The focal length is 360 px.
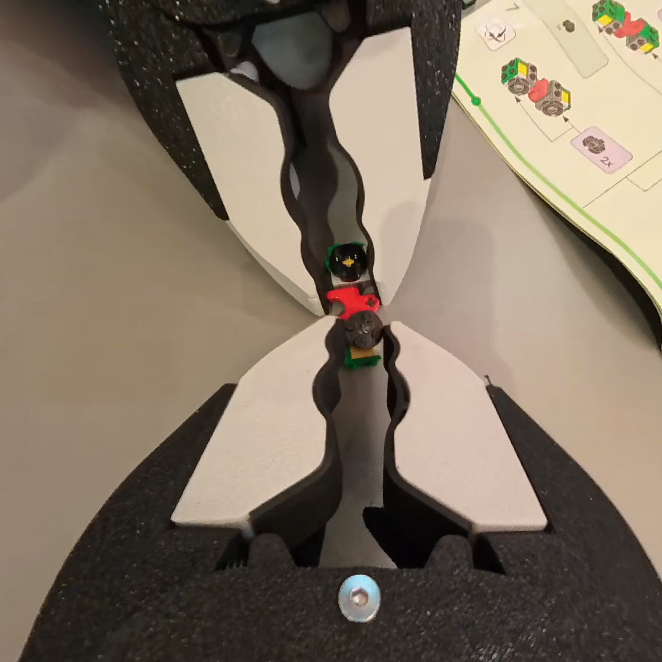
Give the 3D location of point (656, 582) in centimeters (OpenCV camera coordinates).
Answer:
(5.0, 3.9, 4.9)

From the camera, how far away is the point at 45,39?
20.3cm

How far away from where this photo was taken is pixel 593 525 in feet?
0.19

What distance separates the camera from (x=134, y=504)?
0.07 meters

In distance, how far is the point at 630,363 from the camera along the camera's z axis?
15.6 cm

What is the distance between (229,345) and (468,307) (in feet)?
0.37

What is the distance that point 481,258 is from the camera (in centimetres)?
16.9

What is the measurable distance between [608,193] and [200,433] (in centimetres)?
19.8

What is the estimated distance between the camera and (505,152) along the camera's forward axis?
0.18 metres

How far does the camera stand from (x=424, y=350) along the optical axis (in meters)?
0.11

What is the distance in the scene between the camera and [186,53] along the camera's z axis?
10.8 cm

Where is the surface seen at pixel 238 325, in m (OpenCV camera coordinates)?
(-0.042, -0.002, 0.172)

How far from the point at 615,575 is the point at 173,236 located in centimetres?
19.5

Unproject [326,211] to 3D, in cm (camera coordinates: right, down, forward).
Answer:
(-0.1, -5.7, 17.8)

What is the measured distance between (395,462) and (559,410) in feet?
0.41

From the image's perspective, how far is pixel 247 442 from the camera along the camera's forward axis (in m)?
0.08

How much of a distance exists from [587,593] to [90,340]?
19.8cm

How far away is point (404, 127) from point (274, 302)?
0.300 feet
